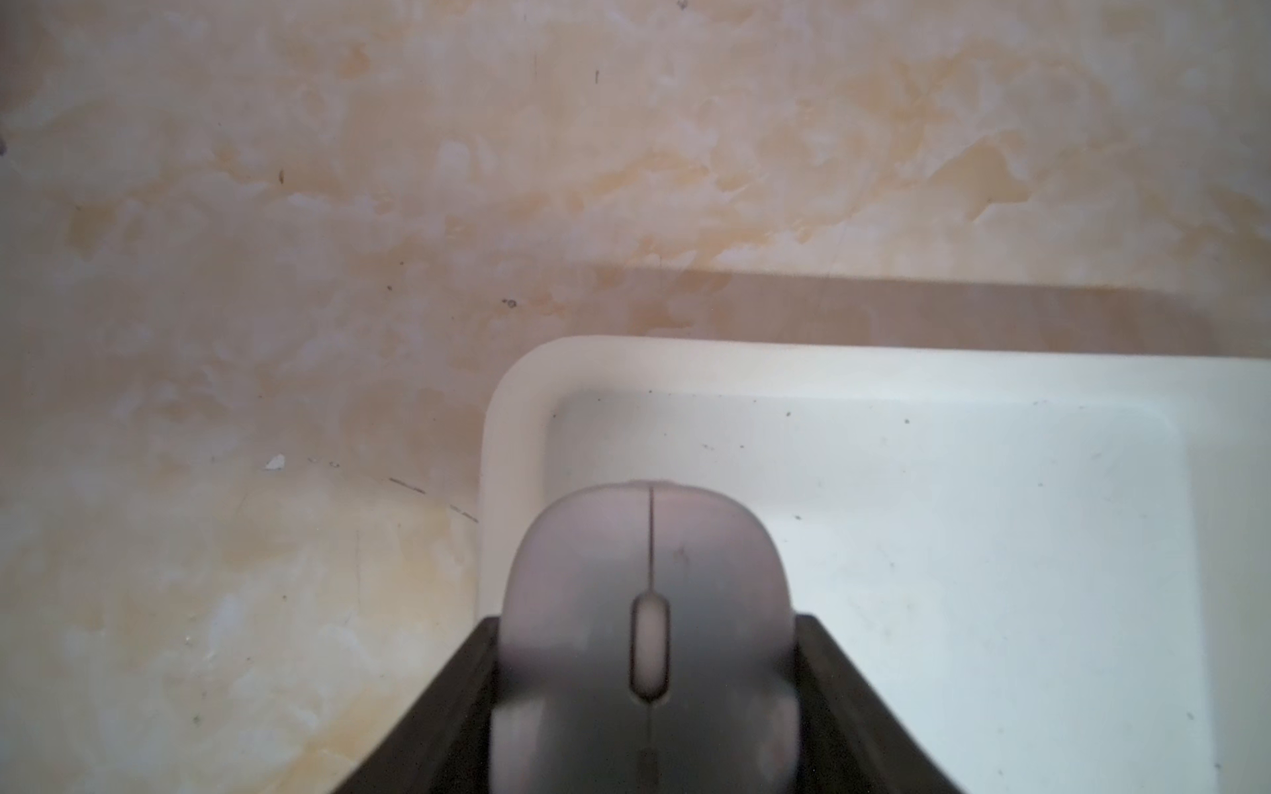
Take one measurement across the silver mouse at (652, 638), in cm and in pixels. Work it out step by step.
Physical size ≈ 5.1 cm
Endpoints: (498, 638), (794, 638)
Apparent size = 794 − 498 = 296 px
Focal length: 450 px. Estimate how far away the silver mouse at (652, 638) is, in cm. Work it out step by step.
Distance from the camera = focal length × physical size / apparent size = 450 × 5.1 / 296 = 7.8 cm
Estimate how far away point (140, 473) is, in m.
0.160
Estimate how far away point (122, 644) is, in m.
0.154
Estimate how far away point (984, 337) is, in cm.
18.0
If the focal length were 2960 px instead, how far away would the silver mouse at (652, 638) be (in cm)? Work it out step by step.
Distance from the camera = focal length × physical size / apparent size = 2960 × 5.1 / 296 = 51.0 cm
